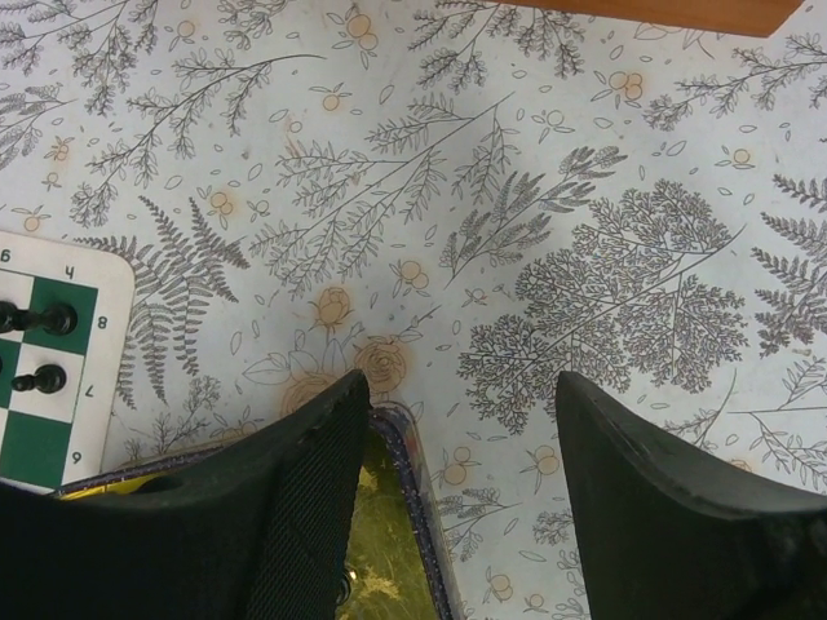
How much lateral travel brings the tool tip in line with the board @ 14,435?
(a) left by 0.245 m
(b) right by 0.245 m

a

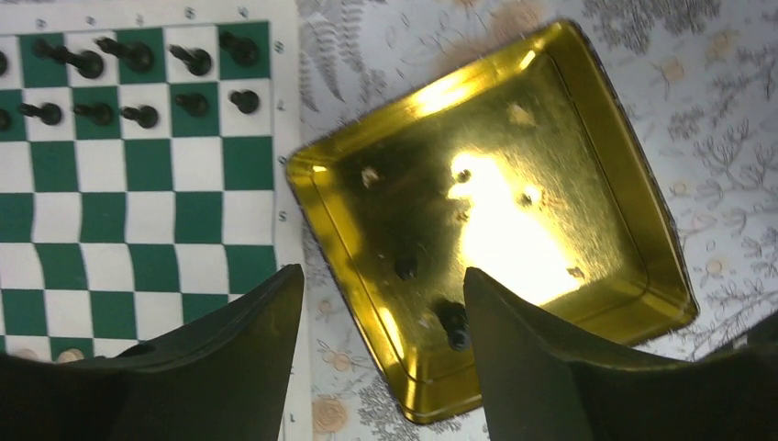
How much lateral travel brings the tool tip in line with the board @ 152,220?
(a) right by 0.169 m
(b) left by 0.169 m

b

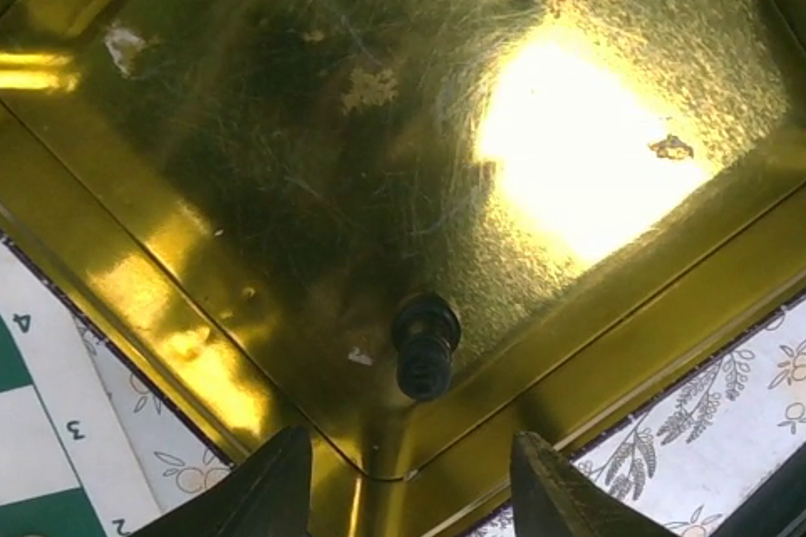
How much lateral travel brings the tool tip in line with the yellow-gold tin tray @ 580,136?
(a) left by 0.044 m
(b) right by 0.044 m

b

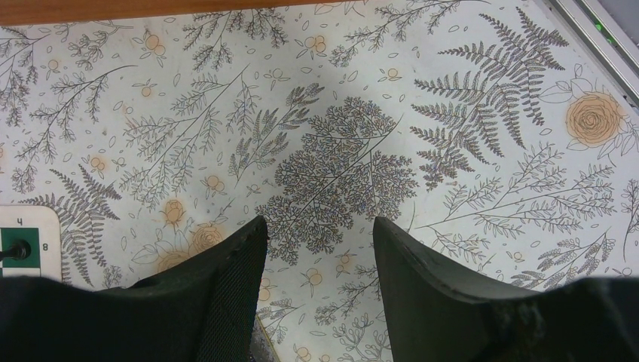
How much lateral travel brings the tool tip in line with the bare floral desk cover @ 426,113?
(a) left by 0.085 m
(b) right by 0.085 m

b

